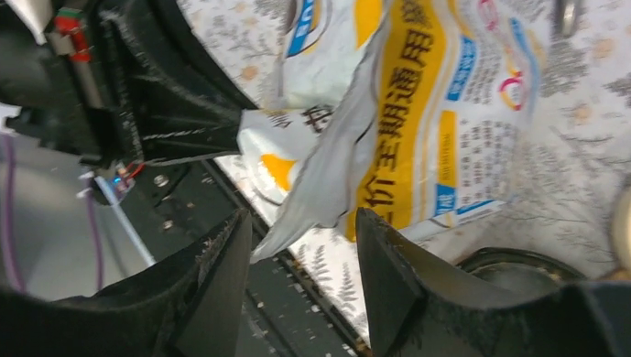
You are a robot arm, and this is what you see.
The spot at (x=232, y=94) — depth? about 8.5 inches
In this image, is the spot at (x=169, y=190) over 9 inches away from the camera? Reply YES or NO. YES
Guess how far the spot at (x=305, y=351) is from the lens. about 15.1 inches
